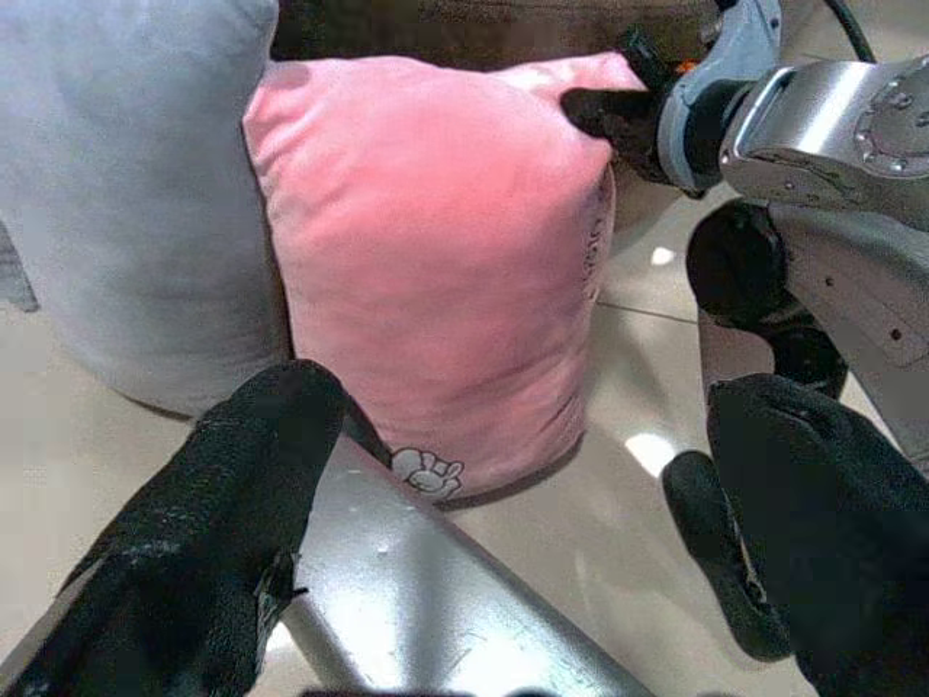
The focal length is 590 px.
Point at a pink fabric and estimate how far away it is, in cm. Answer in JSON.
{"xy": [440, 202], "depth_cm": 36.3}
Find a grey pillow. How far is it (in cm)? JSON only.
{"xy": [134, 214], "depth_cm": 35.9}
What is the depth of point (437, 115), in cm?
35.1
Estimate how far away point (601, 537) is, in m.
0.613
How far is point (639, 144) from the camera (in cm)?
34.0
